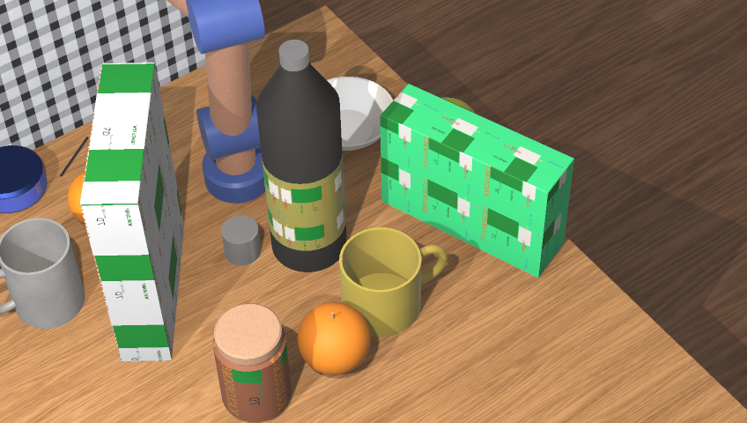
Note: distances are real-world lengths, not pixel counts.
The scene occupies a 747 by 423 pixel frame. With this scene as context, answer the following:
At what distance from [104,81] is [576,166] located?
1563mm

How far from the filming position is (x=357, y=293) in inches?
63.16

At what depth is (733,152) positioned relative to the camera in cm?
296.0

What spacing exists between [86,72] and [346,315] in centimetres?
91.2

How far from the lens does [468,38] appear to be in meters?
3.184

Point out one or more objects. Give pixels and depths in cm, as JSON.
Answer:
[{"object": "bottle", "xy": [302, 162], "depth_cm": 156.9}, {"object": "jar", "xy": [252, 362], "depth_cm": 149.9}]

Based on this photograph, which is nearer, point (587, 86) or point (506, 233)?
point (506, 233)

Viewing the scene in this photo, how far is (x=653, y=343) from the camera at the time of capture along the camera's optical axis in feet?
5.388

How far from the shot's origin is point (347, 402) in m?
1.600

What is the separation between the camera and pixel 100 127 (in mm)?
1496

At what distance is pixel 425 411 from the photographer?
1.590 metres

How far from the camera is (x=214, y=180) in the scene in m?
1.762

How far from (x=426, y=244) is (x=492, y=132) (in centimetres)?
17.1

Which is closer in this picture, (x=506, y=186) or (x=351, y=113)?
(x=506, y=186)

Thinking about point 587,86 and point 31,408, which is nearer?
point 31,408

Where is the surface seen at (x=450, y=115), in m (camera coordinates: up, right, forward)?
(0.108, 0.086, 1.663)

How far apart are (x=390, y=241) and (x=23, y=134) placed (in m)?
0.890

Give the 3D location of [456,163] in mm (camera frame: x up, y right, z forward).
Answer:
(53, 92, 1644)
